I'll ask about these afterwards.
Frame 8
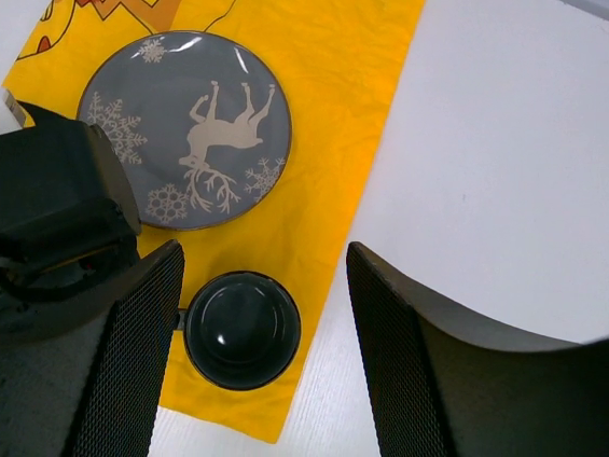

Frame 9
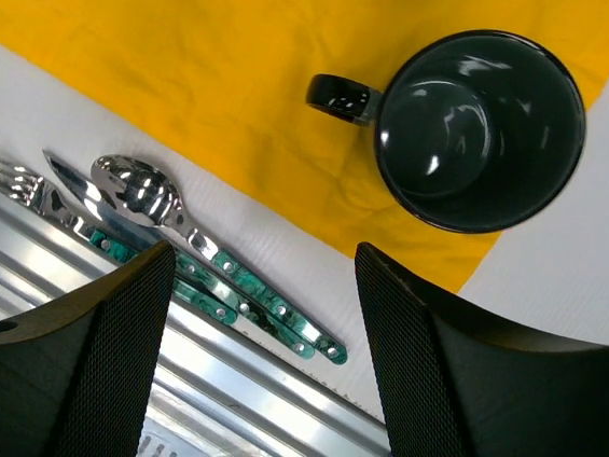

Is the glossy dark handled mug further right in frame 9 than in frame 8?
Yes.
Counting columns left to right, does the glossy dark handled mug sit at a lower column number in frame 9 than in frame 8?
No.
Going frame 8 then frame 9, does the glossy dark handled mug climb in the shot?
Yes.
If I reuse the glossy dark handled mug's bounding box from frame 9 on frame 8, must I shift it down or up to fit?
Down.
